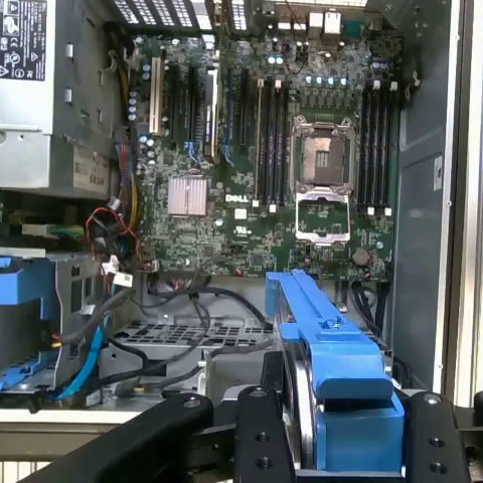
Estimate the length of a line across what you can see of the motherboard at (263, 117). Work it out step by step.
Real size ≈ 28.8 cm
Endpoints: (258, 275), (266, 32)
Apparent size = √((266 − 258)² + (275 − 32)²) = 243 px
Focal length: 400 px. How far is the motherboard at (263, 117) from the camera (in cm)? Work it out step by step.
Depth = focal length × real size / apparent size = 400 × 28.8 / 243 = 47.4 cm
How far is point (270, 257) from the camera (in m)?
0.474
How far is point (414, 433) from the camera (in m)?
0.086
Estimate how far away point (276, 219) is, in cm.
47.2
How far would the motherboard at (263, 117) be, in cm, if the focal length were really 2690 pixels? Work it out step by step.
Depth = focal length × real size / apparent size = 2690 × 28.8 / 243 = 318.8 cm
